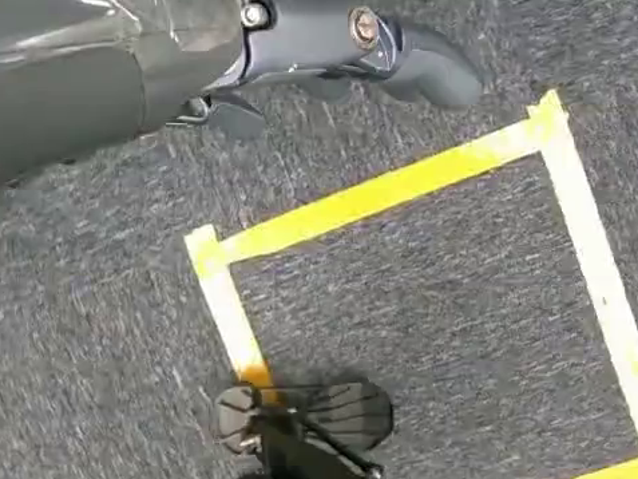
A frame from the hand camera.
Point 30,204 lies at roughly 45.5 centimetres from the camera.
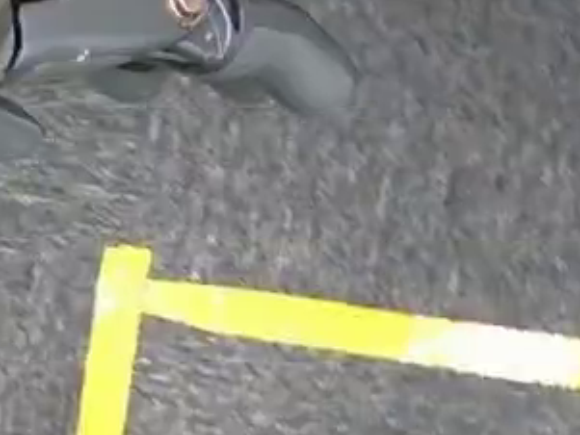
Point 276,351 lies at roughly 42.6 centimetres from the camera.
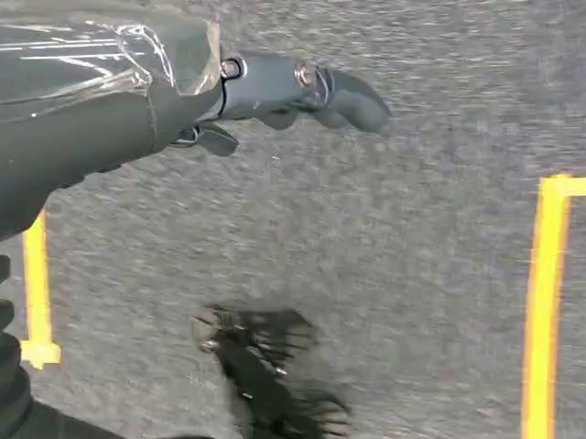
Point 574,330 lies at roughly 36.7 centimetres from the camera.
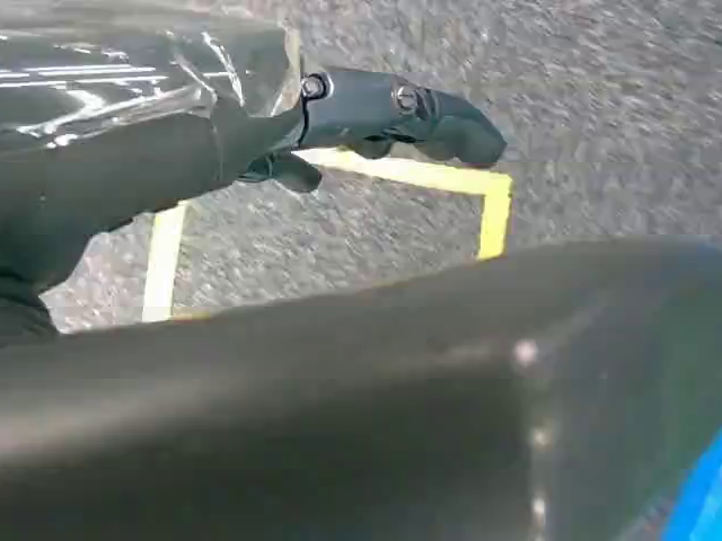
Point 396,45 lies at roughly 36.1 centimetres from the camera.
